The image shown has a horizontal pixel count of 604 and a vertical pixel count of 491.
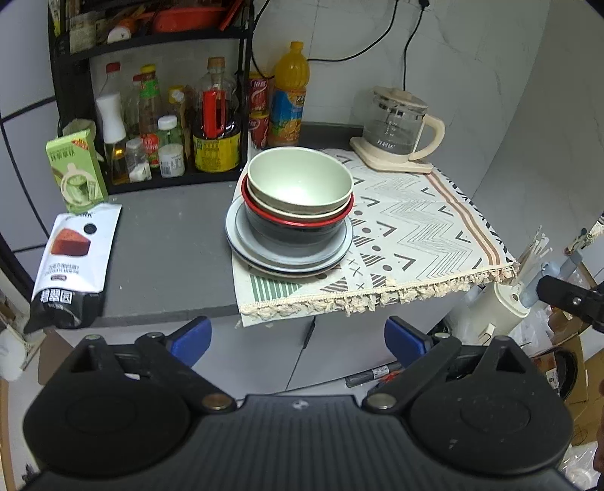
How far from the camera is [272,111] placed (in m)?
0.641

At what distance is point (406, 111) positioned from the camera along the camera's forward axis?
1.967 ft

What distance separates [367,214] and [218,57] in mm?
439

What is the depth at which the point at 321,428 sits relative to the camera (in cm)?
5.1

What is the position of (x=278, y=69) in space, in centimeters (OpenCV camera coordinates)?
(-4.6, -43.2, 56.2)

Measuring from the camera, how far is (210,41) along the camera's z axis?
0.503 m

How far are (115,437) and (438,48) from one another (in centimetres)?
102.1

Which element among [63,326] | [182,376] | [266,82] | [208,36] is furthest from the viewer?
[266,82]

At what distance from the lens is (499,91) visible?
0.784 metres

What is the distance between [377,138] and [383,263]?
1.220 ft

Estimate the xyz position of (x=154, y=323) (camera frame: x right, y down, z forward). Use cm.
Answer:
(-21.7, 10.6, 37.8)

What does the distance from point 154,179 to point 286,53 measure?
0.450 metres

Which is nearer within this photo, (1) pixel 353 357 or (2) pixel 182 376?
(2) pixel 182 376

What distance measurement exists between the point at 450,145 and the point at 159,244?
1.082m

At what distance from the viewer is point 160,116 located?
492 mm

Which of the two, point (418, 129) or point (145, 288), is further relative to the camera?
point (418, 129)

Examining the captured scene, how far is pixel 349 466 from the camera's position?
41 millimetres

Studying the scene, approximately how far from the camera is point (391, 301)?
477mm

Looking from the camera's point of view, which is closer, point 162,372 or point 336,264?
point 162,372

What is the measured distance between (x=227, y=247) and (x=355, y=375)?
86.7cm

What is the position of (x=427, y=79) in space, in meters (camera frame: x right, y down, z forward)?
(0.422, -0.564, 0.718)

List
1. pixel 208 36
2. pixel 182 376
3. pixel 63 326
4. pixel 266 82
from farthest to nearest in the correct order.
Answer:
pixel 266 82, pixel 208 36, pixel 63 326, pixel 182 376

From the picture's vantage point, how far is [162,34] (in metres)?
0.338
